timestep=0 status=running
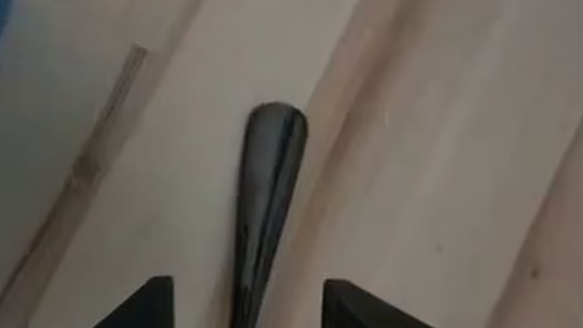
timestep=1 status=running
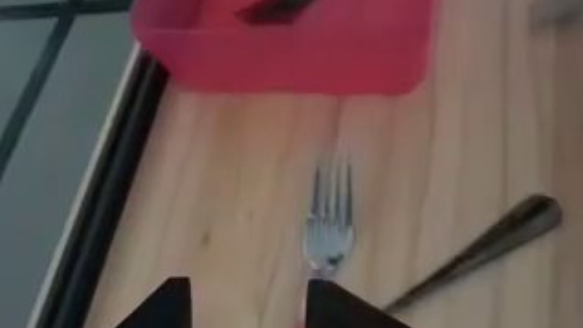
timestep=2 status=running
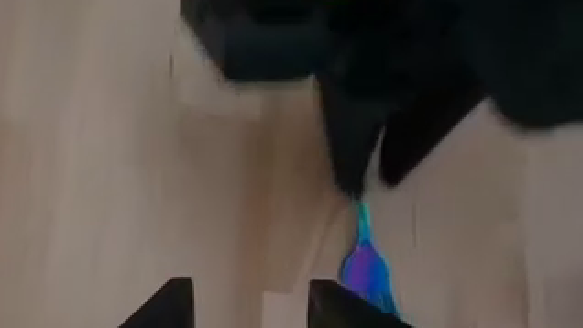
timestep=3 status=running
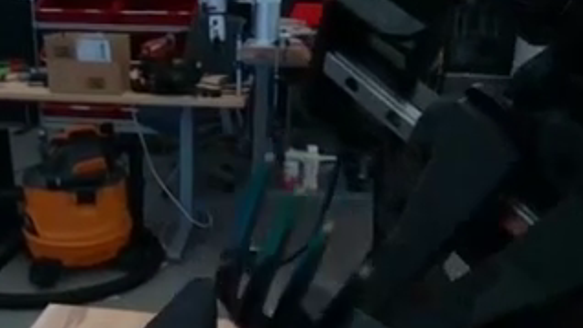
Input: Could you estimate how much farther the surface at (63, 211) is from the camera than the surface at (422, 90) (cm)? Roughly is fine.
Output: Roughly 214 centimetres farther from the camera.
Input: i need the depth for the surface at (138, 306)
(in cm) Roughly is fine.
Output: Around 223 centimetres.
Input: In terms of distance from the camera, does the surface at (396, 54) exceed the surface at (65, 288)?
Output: No
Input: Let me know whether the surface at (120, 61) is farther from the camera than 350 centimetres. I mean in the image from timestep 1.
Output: No
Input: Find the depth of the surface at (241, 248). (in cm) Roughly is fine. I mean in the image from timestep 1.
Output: Somewhere near 34 centimetres.
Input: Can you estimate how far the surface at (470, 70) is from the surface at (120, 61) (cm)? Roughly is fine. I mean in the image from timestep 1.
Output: approx 148 centimetres
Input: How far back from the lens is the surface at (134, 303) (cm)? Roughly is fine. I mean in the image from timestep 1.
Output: The depth is 34 centimetres.
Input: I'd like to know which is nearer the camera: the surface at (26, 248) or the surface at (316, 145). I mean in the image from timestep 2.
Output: the surface at (26, 248)
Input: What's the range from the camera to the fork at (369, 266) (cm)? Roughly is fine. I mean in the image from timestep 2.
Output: Maybe 28 centimetres.
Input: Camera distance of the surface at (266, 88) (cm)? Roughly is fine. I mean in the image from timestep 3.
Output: Close to 249 centimetres.
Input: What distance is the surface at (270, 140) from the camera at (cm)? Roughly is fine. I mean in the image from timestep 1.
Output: Close to 38 centimetres.
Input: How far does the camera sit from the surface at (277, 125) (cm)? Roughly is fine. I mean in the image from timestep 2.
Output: Approximately 29 centimetres.
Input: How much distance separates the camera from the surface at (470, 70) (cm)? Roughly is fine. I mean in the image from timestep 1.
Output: Roughly 37 centimetres.
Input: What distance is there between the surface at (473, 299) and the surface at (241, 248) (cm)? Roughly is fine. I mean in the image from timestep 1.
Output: I get 13 centimetres.
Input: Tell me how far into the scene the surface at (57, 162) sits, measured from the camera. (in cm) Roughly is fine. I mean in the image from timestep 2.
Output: The depth is 24 centimetres.
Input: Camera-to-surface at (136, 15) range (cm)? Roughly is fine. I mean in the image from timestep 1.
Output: Depth: 37 centimetres.
